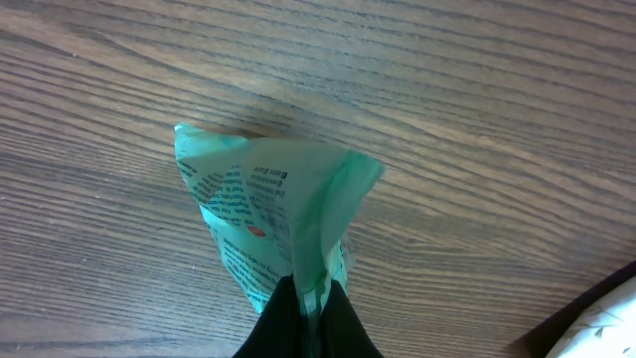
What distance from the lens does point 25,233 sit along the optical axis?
0.576 feet

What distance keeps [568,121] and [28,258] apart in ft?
1.099

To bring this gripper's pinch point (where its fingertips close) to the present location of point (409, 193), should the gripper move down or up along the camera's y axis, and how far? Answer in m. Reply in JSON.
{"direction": "up", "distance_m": 0.025}

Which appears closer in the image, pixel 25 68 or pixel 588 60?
pixel 25 68

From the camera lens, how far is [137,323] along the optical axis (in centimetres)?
18.9

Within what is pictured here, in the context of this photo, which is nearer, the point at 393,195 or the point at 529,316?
the point at 393,195

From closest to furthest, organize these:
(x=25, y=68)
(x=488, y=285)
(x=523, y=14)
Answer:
1. (x=25, y=68)
2. (x=523, y=14)
3. (x=488, y=285)

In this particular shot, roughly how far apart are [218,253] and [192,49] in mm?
115

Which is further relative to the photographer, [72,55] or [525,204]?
[525,204]

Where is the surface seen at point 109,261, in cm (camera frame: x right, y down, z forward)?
(-11.8, 4.8, 18.3)

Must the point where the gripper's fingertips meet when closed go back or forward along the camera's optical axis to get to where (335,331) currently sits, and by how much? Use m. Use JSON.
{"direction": "back", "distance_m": 0.032}

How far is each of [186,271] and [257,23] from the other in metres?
0.148

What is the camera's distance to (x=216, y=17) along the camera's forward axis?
0.173 meters

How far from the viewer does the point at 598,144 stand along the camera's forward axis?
21.1 centimetres

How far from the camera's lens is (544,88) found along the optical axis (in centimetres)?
20.2

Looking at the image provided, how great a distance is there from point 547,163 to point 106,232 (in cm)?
27.3

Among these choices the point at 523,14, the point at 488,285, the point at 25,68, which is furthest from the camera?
the point at 488,285

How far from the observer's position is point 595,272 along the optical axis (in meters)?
0.224

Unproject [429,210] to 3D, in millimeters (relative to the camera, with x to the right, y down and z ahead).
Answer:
(72, 21, 202)

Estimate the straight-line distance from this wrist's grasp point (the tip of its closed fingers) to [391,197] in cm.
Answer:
11.6

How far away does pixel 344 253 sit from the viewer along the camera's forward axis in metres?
0.199

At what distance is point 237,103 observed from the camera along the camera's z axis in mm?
180

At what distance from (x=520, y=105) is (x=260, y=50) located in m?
0.163

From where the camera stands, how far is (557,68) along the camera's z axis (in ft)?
0.660

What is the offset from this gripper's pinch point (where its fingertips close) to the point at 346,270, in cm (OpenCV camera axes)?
(2.0, 2.3, 10.5)

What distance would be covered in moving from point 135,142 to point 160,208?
0.039 m

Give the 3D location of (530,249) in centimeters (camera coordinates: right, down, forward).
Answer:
(14.5, 4.8, 21.5)
